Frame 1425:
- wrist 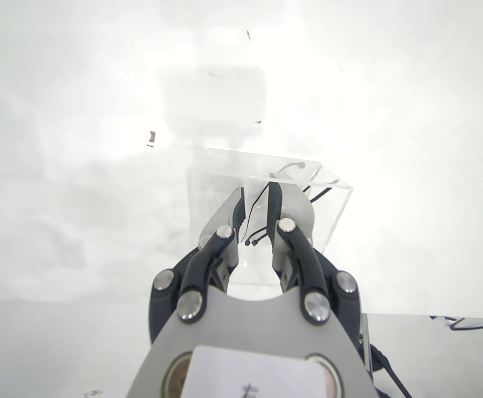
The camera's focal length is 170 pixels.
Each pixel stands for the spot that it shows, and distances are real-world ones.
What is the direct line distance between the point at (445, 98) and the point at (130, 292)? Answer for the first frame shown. roughly 13.5 in
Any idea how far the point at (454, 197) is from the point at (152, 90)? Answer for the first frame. roughly 10.1 in
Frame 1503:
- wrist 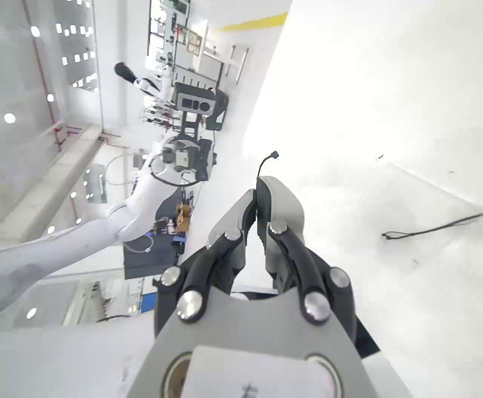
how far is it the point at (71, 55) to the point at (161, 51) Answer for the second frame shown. roughly 96.2 in
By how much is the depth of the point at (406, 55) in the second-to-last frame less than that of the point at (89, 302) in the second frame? 187.0 in
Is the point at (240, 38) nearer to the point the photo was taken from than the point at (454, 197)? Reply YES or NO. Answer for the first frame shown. YES
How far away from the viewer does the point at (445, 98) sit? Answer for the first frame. roughly 4.5 in
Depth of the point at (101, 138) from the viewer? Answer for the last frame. roughly 224.8 in
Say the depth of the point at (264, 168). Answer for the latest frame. roughly 20.2 in
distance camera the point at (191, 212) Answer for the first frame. roughly 6.0 in
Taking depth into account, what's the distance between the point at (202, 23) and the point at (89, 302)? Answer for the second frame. roughly 289.0 in
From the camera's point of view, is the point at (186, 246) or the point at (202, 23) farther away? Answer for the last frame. the point at (186, 246)
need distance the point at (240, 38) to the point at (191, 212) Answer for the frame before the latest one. roughly 5.2 in
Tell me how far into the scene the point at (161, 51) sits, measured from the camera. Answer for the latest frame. roughly 190.8 in
